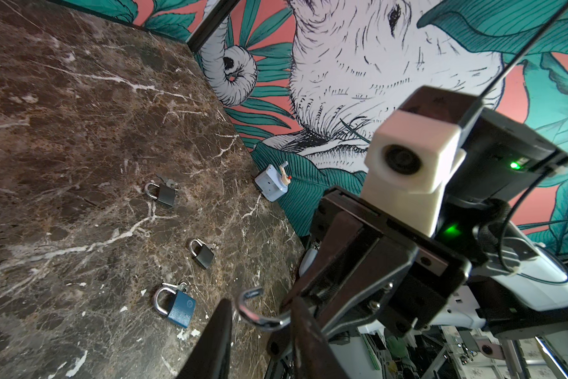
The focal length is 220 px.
To centre the blue padlock @ [182, 303] in the photo, should the camera be panned left or right?
=> left
If the camera pans left, does the blue padlock @ [182, 303] leave the frame later or earlier than whatever is at the centre right now?
=> later
